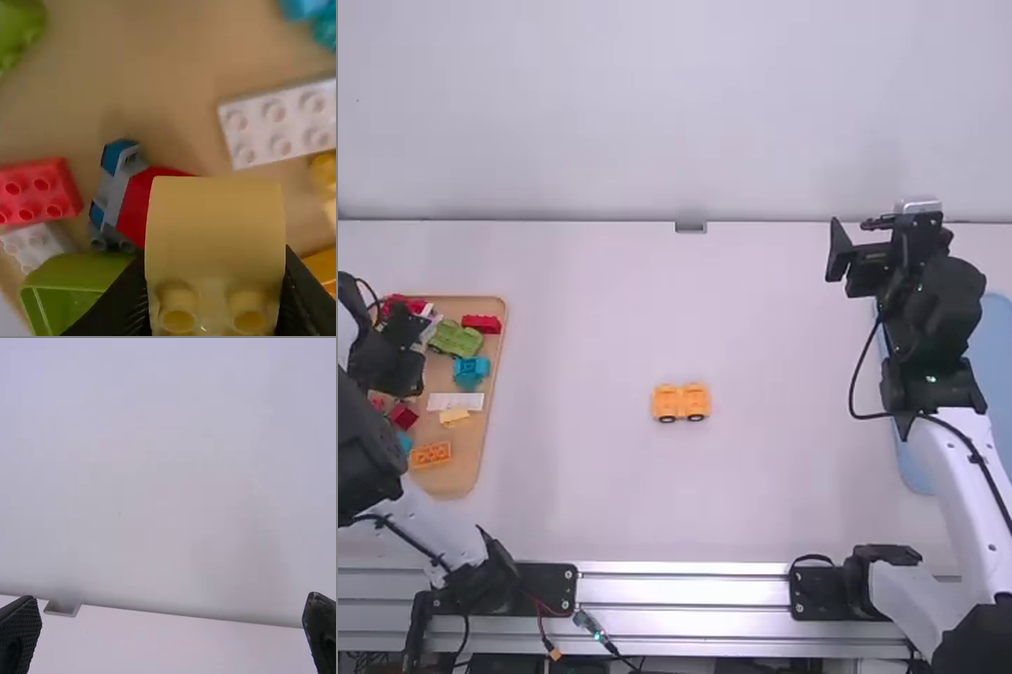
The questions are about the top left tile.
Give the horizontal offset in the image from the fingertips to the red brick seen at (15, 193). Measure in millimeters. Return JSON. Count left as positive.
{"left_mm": 105}

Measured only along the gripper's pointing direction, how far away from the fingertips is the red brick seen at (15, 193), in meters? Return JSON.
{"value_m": 0.074}

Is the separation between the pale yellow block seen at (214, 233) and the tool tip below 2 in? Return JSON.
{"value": true}

